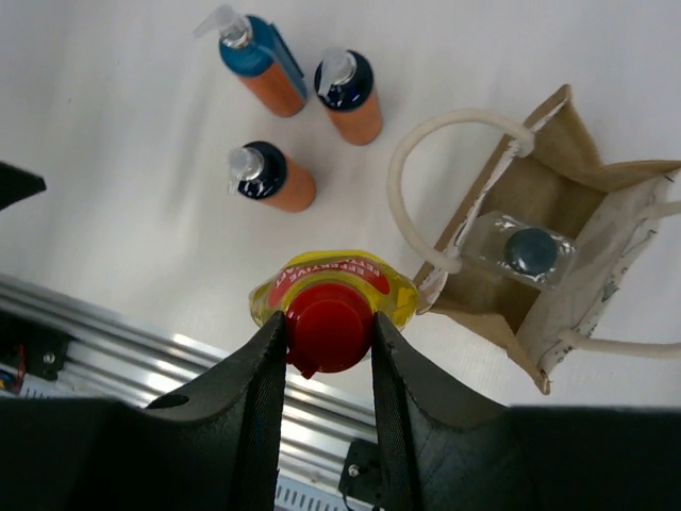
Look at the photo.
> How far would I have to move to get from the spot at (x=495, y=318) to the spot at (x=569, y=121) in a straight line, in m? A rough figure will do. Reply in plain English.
The spot at (x=495, y=318) and the spot at (x=569, y=121) sit about 0.17 m from each other.
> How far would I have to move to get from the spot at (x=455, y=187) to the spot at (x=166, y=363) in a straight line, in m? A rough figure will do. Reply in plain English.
The spot at (x=455, y=187) and the spot at (x=166, y=363) sit about 0.44 m from each other.
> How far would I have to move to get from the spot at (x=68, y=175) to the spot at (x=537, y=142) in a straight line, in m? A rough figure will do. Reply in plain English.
The spot at (x=68, y=175) and the spot at (x=537, y=142) sit about 0.59 m from each other.
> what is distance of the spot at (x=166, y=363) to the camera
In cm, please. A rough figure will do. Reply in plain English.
The camera sees the spot at (x=166, y=363) at a depth of 55 cm.
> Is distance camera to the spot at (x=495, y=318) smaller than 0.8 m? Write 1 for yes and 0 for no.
1
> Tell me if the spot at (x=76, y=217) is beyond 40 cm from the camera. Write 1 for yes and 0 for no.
1
